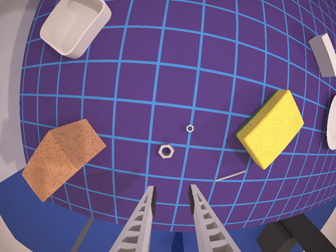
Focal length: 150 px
The box at (61, 157) lies at roughly thirteen centimetres from the camera.
The tray at (74, 24) lies at roughly seventeen centimetres from the camera.
The block at (320, 57) lies at roughly seventeen centimetres from the camera.
The nut at (168, 154) lies at roughly twenty-one centimetres from the camera.
The sponge at (271, 128) lies at roughly seventeen centimetres from the camera.
The spot at pixel (94, 152) lies at roughly eighteen centimetres from the camera.
